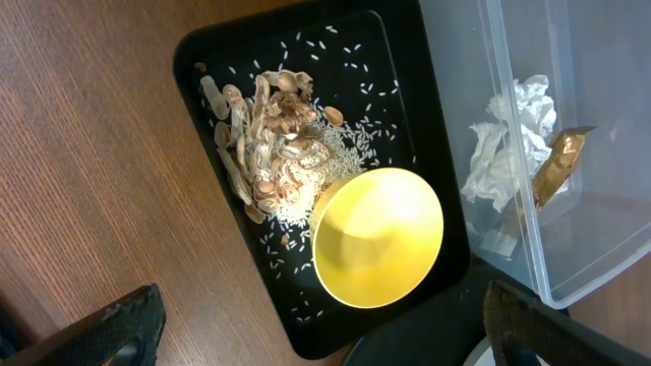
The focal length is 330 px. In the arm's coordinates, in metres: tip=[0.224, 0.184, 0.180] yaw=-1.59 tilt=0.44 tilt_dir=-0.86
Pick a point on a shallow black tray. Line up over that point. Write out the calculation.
Shallow black tray: pixel (203, 61)
Where the gripper would land: (250, 188)
Error right in the picture ≈ -0.031 m
Error up in the picture ≈ 0.096 m
Picture right, in the arm's axes = (cos(yaw), sin(yaw)) = (cos(-1.59), sin(-1.59)) = (-0.019, -1.000)
Picture up, in the arm's axes = (-sin(yaw), cos(yaw)) = (1.000, -0.019)
Move = error right × picture right + error up × picture up = -0.031 × (-0.019, -1.000) + 0.096 × (1.000, -0.019) = (0.097, 0.029) m
New position = tip + move = (0.224, 0.184) + (0.097, 0.029) = (0.321, 0.213) m
Length of the move = √(0.097² + 0.029²) = 0.101 m
Lined up before the move (within 0.02 m)? 0.101 ≥ 0.02, so no
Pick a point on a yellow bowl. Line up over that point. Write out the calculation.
Yellow bowl: pixel (378, 239)
Where the gripper would land: (250, 188)
Error right in the picture ≈ 0.118 m
Error up in the picture ≈ -0.055 m
Picture right, in the arm's axes = (cos(yaw), sin(yaw)) = (cos(-1.59), sin(-1.59)) = (-0.019, -1.000)
Picture up, in the arm's axes = (-sin(yaw), cos(yaw)) = (1.000, -0.019)
Move = error right × picture right + error up × picture up = 0.118 × (-0.019, -1.000) + (-0.055) × (1.000, -0.019) = (-0.057, -0.117) m
New position = tip + move = (0.224, 0.184) + (-0.057, -0.117) = (0.167, 0.067) m
Length of the move = √((-0.057)² + (-0.117)²) = 0.130 m
Lined up before the move (within 0.02 m)? 0.130 ≥ 0.02, so no
